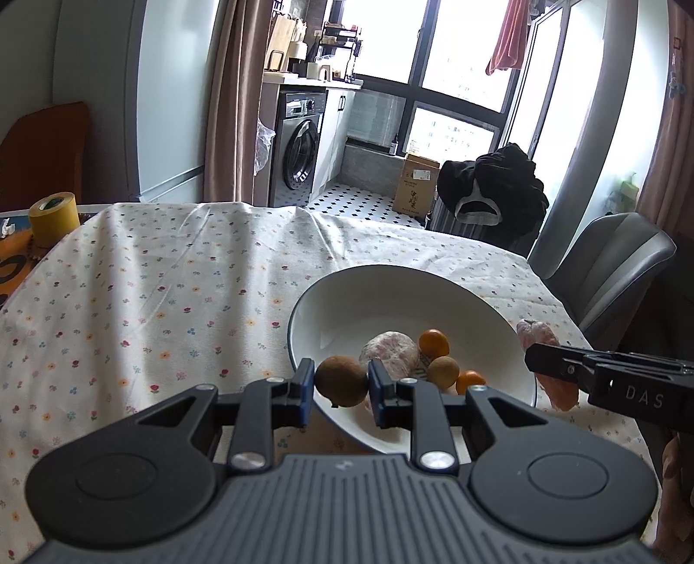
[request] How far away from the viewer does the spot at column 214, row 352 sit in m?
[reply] roughly 0.24 meters
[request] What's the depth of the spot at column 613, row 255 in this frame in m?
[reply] roughly 0.83 meters
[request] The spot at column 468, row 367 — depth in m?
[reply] roughly 0.27 meters
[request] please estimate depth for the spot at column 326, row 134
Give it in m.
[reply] roughly 2.11 meters
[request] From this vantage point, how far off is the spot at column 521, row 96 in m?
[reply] roughly 1.86 meters
